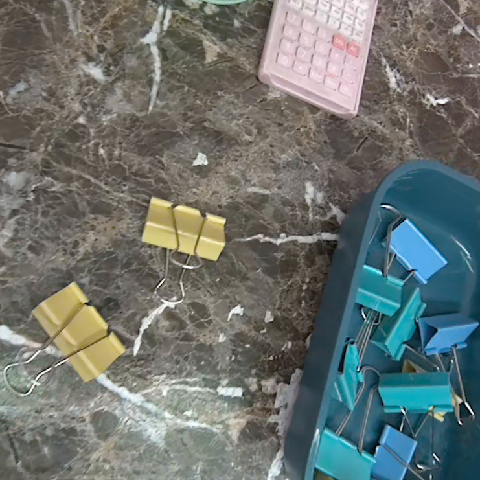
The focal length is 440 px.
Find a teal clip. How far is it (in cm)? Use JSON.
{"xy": [395, 328], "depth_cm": 32.6}
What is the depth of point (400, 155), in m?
0.364
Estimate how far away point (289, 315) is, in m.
0.318
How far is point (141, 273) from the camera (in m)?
0.280
